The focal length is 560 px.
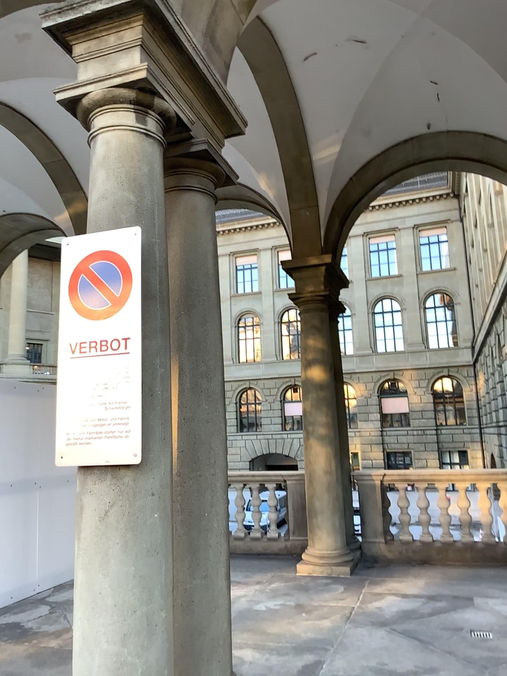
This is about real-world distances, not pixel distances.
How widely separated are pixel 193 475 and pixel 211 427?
265mm

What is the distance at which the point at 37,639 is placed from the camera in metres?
4.17

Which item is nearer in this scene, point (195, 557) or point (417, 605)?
point (195, 557)

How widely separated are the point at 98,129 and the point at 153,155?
30 cm

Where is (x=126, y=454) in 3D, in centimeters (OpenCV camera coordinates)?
(-51, 51, 230)

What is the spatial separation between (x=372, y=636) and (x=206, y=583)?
183cm

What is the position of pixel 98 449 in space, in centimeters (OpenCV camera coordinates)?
(-63, 48, 230)

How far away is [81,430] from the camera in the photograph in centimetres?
232

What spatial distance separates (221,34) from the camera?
3.57 m

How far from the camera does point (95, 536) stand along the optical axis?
2.28m

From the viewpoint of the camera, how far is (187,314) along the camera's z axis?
310cm

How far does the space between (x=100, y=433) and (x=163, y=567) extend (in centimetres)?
64

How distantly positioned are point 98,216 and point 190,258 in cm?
69

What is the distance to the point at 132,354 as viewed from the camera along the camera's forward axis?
2.39 m

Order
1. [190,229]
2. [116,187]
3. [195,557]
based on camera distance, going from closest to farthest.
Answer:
1. [116,187]
2. [195,557]
3. [190,229]

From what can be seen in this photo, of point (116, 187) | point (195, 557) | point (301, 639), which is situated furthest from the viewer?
point (301, 639)

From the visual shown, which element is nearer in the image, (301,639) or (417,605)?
(301,639)

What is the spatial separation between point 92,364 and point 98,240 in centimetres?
57

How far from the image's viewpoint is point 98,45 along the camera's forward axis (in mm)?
2713

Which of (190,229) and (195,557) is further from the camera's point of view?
(190,229)

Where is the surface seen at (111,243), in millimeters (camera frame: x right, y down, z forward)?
(-630, -391, 2502)

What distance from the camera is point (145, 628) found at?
2217 millimetres

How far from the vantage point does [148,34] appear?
2680 millimetres
